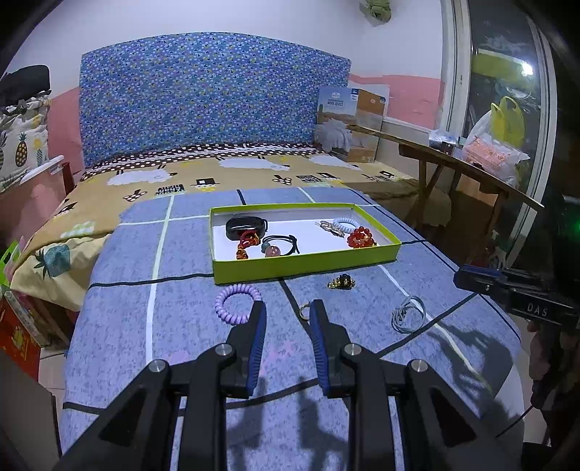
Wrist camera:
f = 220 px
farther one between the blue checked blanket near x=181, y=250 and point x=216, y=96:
Point x=216, y=96.
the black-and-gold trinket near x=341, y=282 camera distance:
27.1 cm.
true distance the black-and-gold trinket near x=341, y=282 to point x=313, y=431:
18.1 cm.
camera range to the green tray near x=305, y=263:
27.4 cm.
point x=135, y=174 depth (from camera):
81.3 cm.
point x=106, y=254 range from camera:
26.3 cm.
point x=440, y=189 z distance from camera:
109.7 cm.
